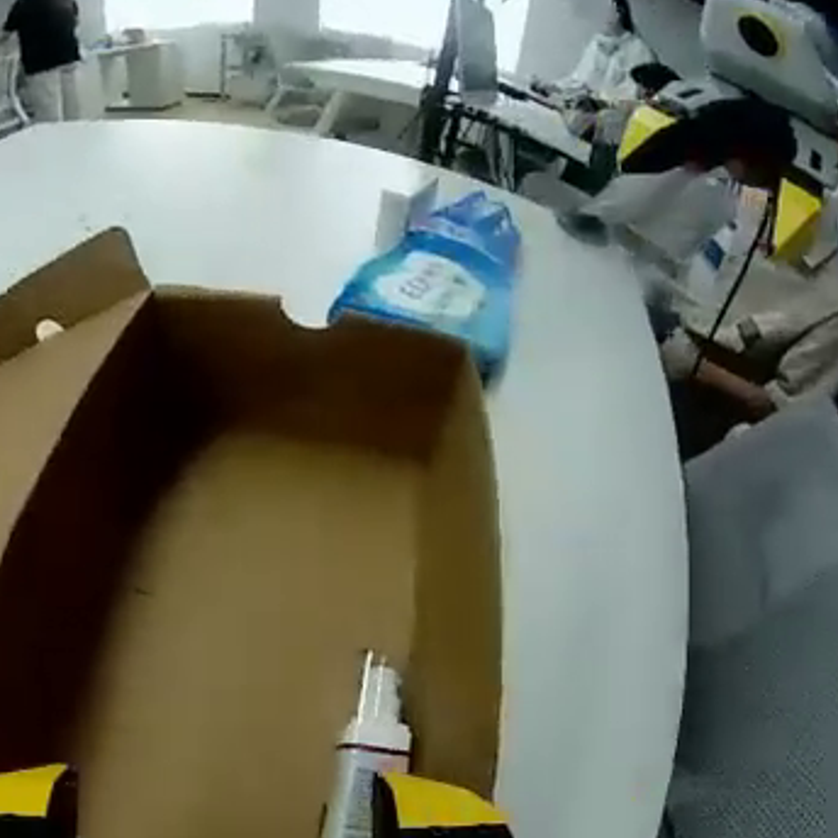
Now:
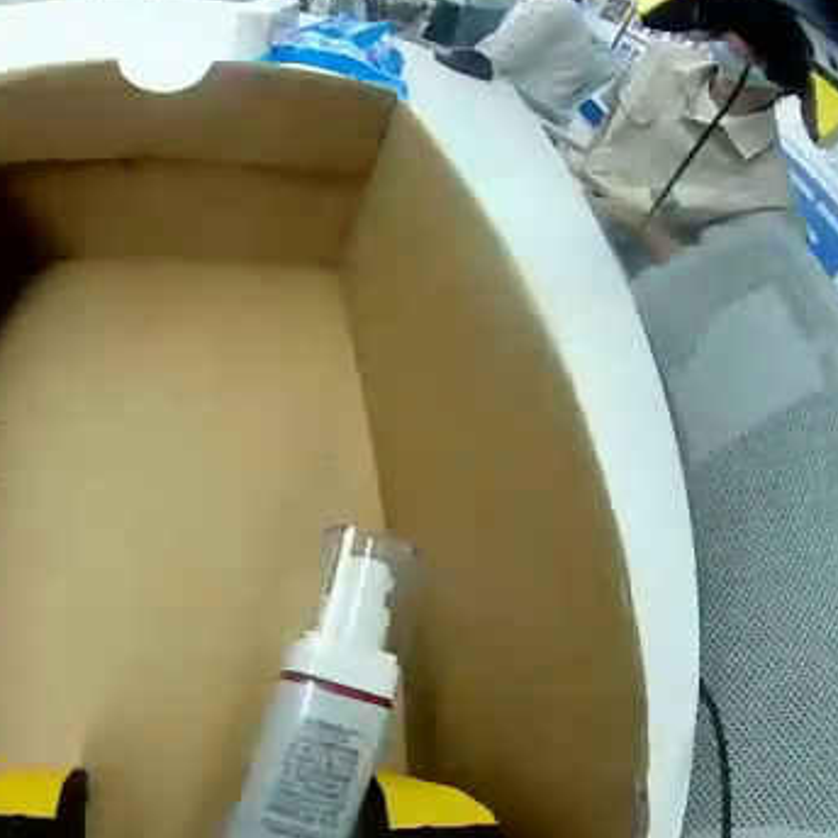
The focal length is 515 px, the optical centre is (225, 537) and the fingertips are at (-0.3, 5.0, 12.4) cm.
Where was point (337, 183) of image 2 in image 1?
[426, 402]
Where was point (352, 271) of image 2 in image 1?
[429, 469]
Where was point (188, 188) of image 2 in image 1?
[320, 390]
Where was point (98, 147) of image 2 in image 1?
[260, 351]
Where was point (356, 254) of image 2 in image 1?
[433, 459]
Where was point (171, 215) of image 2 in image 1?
[311, 403]
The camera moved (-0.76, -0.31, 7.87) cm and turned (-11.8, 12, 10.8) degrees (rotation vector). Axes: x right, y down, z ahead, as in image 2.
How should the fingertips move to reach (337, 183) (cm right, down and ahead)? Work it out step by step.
Match in image 1: (426, 402)
Lens distortion: too large to triangulate
Depth ~ 14.7 cm
Right of the camera ~ 3.9 cm
Down from the camera ~ -12.5 cm
Offset = (right, down, depth) - fingertips = (3.9, -12.5, 14.7) - (-0.3, 5.0, 12.4) = (4.2, -17.5, 2.3) cm
If I closed now, would that point be between the fingertips? no
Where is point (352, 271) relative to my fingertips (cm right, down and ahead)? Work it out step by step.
Match in image 1: (429, 469)
Lens distortion: too large to triangulate
Depth ~ 17.1 cm
Right of the camera ~ 4.8 cm
Down from the camera ~ -10.0 cm
Offset = (right, down, depth) - fingertips = (4.8, -10.0, 17.1) - (-0.3, 5.0, 12.4) = (5.1, -15.0, 4.7) cm
If I closed now, would that point be between the fingertips? no
